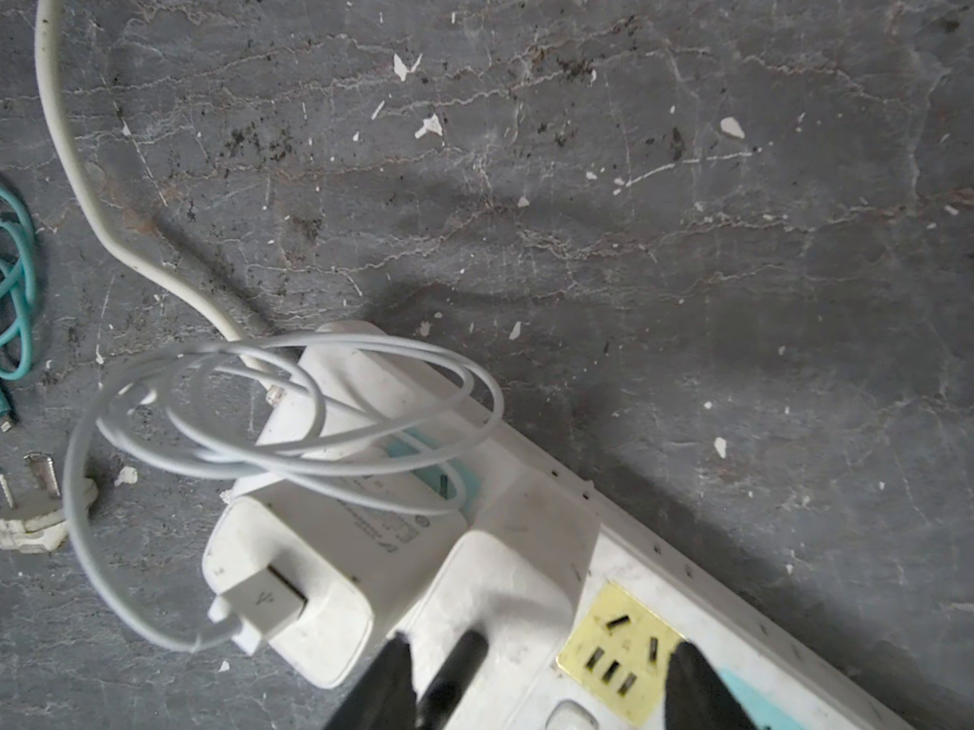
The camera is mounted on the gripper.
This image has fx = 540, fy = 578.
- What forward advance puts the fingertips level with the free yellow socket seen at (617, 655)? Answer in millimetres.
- 54 mm
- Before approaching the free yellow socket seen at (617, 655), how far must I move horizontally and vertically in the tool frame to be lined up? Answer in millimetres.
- right 22 mm and down 70 mm
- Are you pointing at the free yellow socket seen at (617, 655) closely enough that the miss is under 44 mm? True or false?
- false
